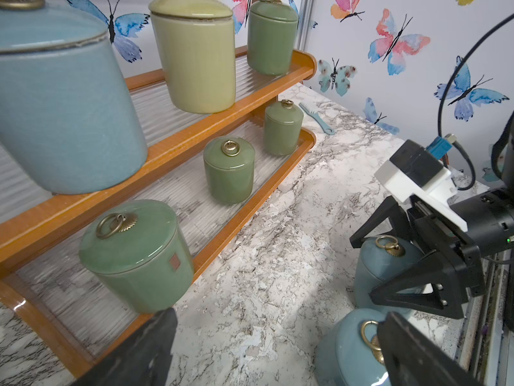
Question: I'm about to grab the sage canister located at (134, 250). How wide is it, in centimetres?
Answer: Around 11 cm, I'd say.

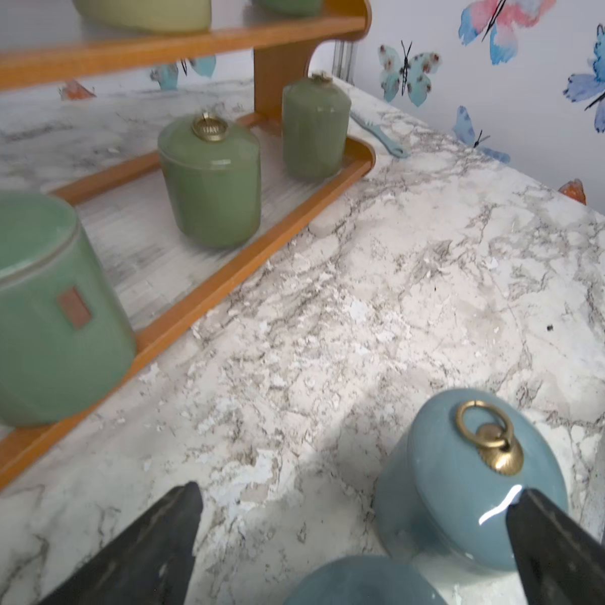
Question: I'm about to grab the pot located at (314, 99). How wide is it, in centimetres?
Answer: Around 7 cm, I'd say.

